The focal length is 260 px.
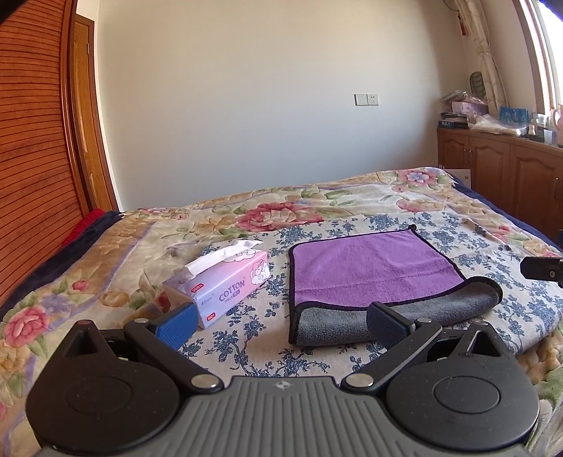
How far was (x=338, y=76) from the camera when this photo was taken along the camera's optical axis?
150.7 centimetres

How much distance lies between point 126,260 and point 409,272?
659mm

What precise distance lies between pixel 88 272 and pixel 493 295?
0.838 m

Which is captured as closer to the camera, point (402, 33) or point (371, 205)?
point (371, 205)

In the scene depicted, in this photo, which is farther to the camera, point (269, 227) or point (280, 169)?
point (280, 169)

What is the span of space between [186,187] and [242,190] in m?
0.415

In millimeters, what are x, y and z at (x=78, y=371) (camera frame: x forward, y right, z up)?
(51, -59, -37)

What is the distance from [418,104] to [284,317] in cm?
196.1

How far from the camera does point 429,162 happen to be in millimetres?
1768

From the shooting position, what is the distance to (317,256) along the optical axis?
508 millimetres

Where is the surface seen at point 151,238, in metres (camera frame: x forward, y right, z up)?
(0.745, -0.412, 0.017)

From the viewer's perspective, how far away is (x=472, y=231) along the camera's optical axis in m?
0.517

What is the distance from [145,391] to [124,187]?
6.974ft

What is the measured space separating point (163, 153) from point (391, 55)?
1814 millimetres

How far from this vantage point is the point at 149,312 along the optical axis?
0.430 metres

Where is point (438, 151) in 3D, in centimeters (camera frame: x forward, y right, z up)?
(172.6, 122.4, 73.2)

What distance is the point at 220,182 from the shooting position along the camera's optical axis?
5.852 ft

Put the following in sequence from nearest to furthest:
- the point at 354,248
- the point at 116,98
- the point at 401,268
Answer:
the point at 401,268, the point at 354,248, the point at 116,98

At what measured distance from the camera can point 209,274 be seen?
1.203ft

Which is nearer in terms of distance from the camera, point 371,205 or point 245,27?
point 371,205

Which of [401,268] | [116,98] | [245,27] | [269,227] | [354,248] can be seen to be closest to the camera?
[401,268]

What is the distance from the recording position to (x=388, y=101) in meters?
1.579

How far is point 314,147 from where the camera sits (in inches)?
67.41
